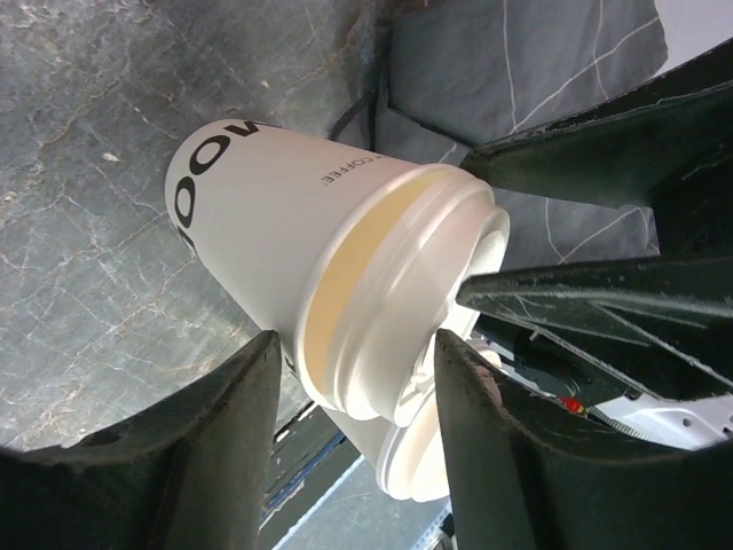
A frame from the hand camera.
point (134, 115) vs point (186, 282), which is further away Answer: Point (186, 282)
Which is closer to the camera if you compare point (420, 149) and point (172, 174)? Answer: Point (172, 174)
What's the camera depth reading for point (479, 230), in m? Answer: 0.147 metres
